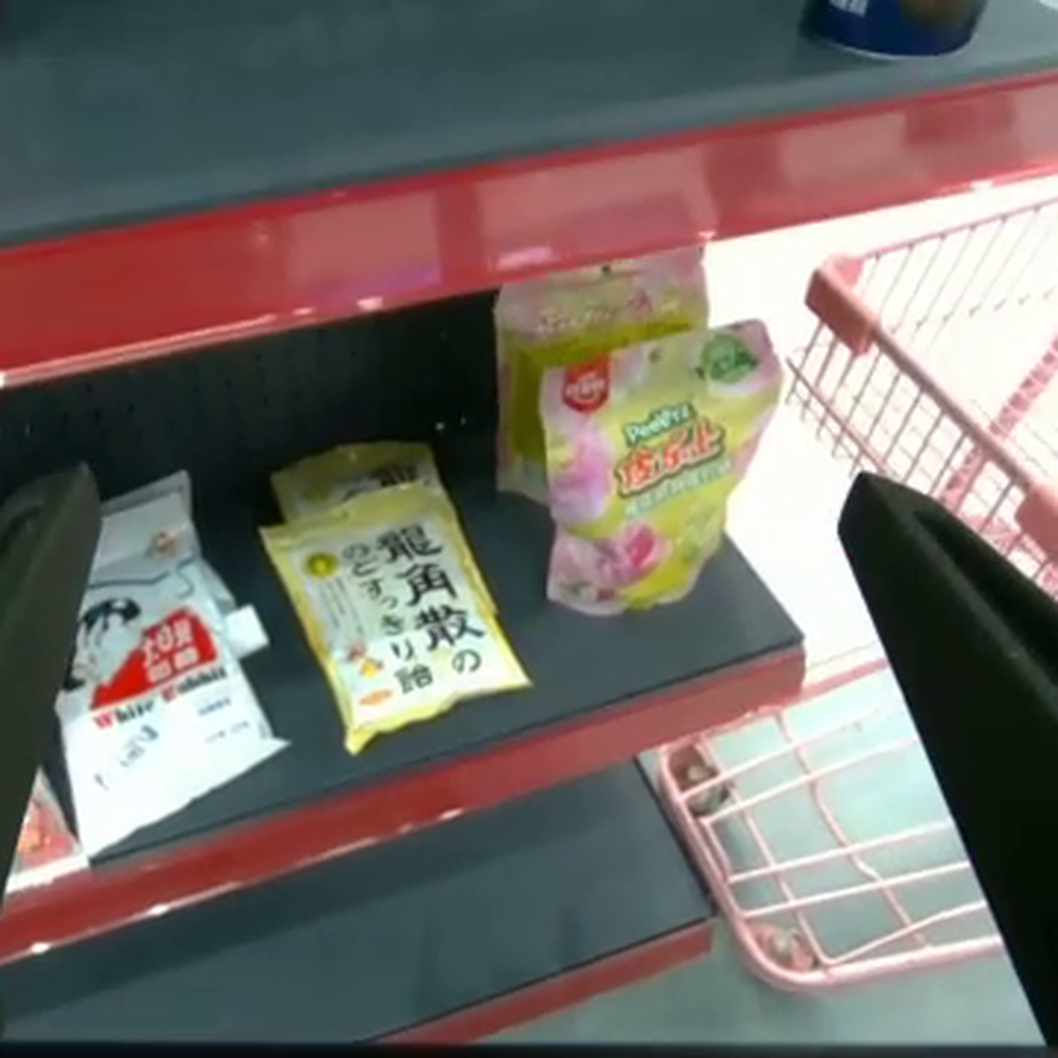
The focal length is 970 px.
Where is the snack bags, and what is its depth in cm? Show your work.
Location: (398, 603)
Opposite edges: (311, 641), (477, 573)
Size in pixels = sqrt((477 - 311)**2 + (641 - 573)**2) = 179 px
Physical size ~ 12.8 cm
Depth = focal length * physical size / size in pixels = 970 * 12.8 / 179 = 69.4 cm
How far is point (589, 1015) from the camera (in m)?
0.999
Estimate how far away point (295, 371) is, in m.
0.725
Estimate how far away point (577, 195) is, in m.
0.329
